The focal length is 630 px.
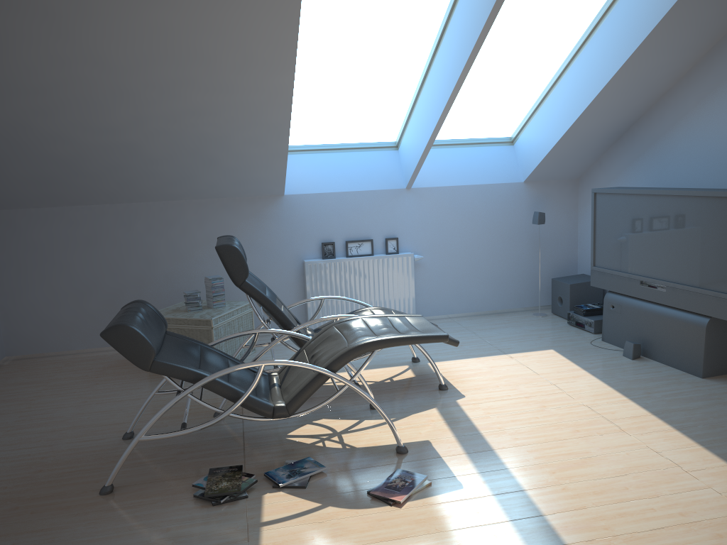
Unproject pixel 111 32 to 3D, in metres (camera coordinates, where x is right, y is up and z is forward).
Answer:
(-1.63, 1.55, 4.08)

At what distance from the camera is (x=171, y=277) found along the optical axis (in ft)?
21.4

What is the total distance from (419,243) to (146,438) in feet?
13.6

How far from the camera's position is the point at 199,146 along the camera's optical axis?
18.1 ft

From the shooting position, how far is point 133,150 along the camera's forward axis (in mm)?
5438

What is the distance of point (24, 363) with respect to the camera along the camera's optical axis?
619 cm

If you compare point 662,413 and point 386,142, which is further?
point 386,142

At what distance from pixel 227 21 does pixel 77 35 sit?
97 centimetres

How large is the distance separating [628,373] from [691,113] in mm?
2321

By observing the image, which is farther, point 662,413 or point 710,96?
point 710,96

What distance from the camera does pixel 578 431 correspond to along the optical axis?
404 centimetres

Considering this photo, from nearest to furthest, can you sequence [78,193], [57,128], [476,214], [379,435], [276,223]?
[379,435] → [57,128] → [78,193] → [276,223] → [476,214]

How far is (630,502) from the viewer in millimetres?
3188

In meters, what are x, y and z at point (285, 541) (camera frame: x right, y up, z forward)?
(-0.37, -1.28, 2.99)

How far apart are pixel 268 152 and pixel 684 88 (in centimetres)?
373

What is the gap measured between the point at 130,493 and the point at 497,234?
4.93m

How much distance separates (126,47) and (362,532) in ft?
11.2

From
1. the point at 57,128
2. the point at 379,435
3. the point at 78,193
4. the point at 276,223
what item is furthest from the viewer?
the point at 276,223

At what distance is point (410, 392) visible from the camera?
490cm

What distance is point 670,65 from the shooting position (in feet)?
17.5

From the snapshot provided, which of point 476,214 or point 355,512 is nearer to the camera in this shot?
point 355,512

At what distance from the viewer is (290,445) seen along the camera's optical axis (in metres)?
4.04

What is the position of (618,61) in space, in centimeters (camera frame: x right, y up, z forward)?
(213, 177, 528)
